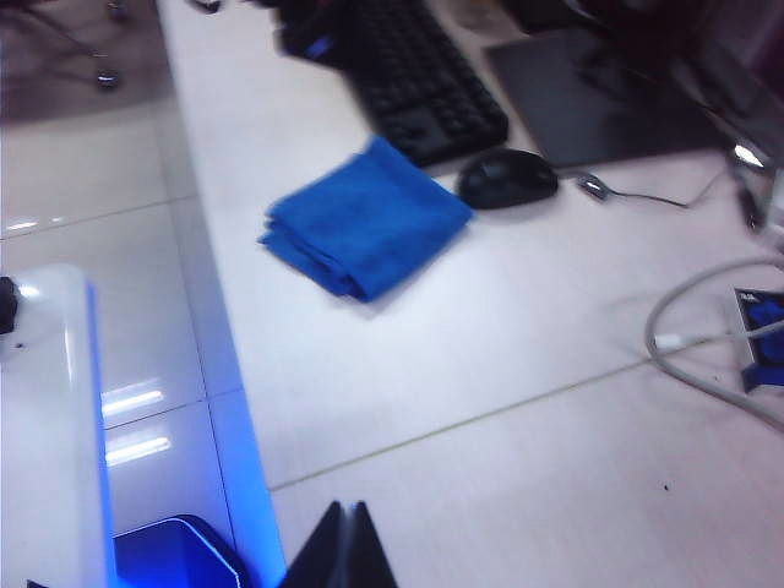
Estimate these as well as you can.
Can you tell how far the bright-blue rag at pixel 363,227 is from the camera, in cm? 55 cm.
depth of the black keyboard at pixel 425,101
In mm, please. 628 mm.
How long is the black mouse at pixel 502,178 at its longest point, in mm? 103 mm.
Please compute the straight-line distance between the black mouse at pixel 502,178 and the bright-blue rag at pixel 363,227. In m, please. 0.15 m.
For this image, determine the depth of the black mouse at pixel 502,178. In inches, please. 22 in.
